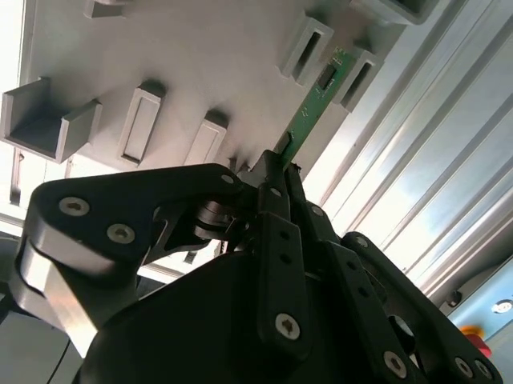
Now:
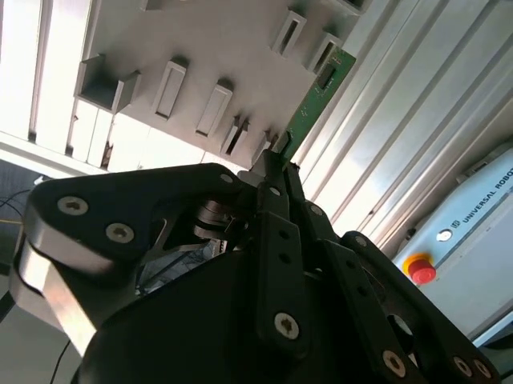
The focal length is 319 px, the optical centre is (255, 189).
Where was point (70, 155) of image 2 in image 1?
[16, 203]
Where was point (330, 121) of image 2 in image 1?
[357, 163]
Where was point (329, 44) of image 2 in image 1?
[366, 65]
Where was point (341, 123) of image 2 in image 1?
[372, 166]
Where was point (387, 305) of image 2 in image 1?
on the gripper
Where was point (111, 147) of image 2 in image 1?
hidden
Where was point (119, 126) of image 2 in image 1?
[78, 169]
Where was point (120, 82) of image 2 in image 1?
[64, 119]
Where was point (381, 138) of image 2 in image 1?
[423, 184]
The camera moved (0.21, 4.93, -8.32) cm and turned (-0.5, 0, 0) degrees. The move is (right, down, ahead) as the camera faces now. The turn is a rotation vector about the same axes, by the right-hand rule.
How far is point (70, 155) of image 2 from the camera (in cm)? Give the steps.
Same point in image 1: (16, 203)
Lens distortion: small
Without the rotation = (16, 203) rotated by (0.5, 0, 0) degrees = (16, 200)
Parallax in x = 16 - 70 = -54 px
Pixels from centre = 16 - 255 = -239 px
Depth = (focal length · move right - pixels from centre · move ahead) / parallax = (319 · 0.21 - (-239) · (-8.32)) / (-54) = (66.99 - 1988.48) / (-54) = -1921.49 / (-54) = 35.6 cm
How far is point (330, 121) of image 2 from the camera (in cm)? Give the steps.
Same point in image 1: (357, 163)
Lens distortion: small
Without the rotation = (357, 163) rotated by (0.5, 0, 0) degrees = (357, 160)
Parallax in y = 160 - 121 = 39 px
Pixels from centre = 160 - 189 = -29 px
Depth = (focal length · move down - pixels from centre · move ahead) / parallax = (319 · 4.93 - (-29) · (-8.32)) / 39 = (1572.67 - 241.28) / 39 = 1331.39 / 39 = 34.1 cm
